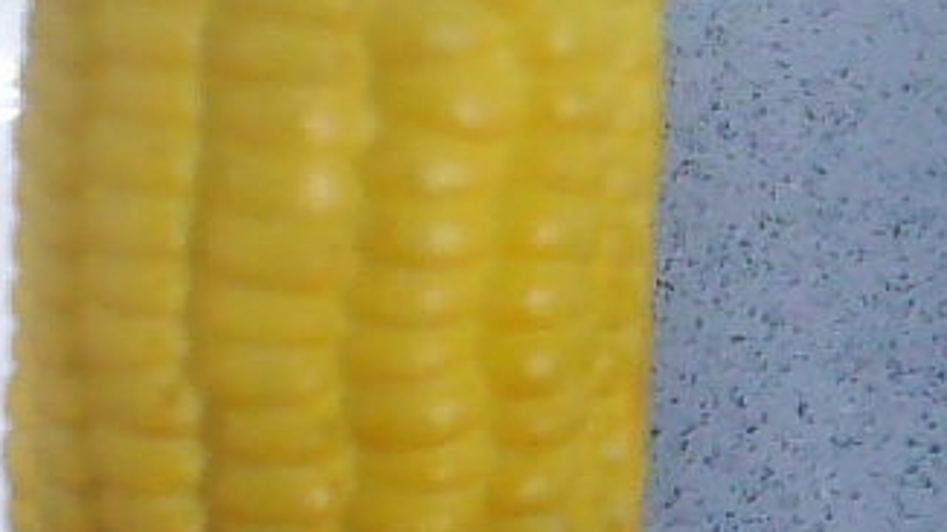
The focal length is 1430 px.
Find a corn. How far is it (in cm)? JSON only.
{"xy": [341, 132], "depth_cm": 8.6}
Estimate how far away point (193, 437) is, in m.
0.090
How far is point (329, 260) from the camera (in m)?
0.087
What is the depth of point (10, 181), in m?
0.336
